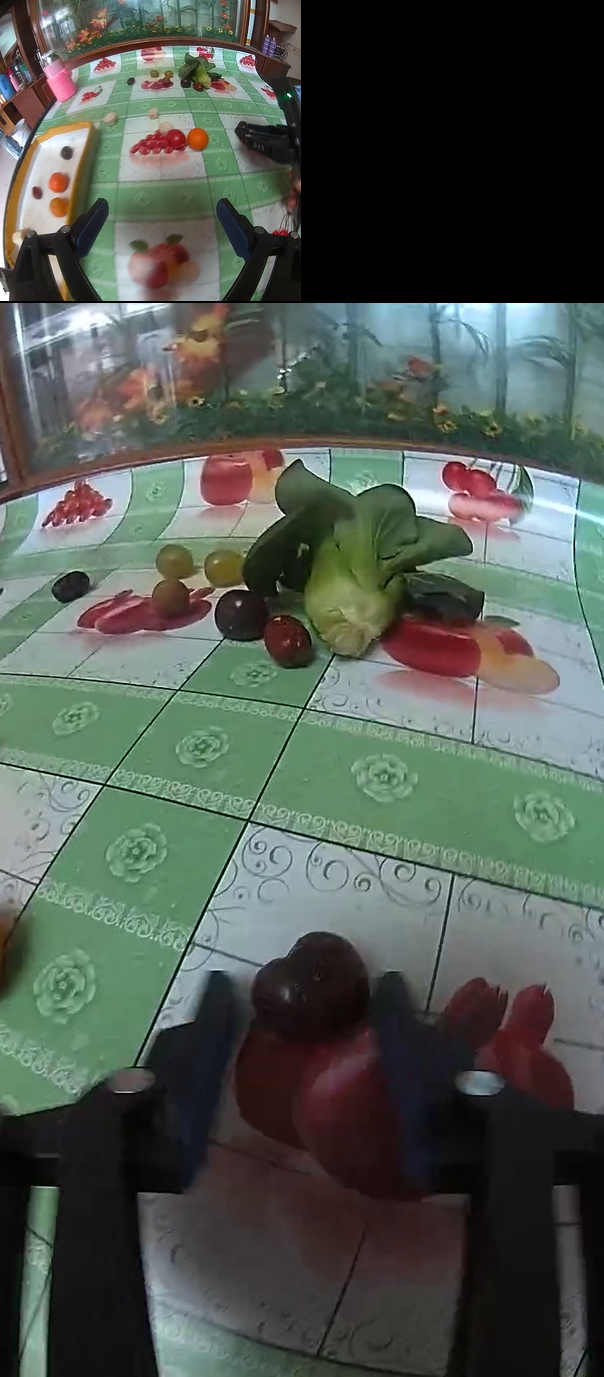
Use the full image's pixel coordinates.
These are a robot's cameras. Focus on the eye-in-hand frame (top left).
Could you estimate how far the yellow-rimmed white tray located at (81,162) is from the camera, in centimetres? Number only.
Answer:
18.5
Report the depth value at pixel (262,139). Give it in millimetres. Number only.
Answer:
144
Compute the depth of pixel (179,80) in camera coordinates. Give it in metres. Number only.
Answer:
0.367
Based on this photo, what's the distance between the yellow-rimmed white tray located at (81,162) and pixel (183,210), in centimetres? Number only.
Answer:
15.6
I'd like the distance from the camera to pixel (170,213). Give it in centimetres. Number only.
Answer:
17.3
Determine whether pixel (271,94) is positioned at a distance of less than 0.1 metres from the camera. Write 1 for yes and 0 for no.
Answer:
0
